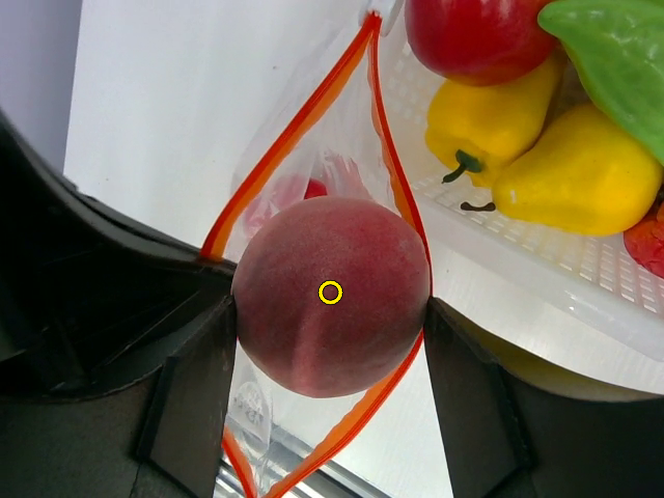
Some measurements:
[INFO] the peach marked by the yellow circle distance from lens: 12.2 cm
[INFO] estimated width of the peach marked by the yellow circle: 6.4 cm
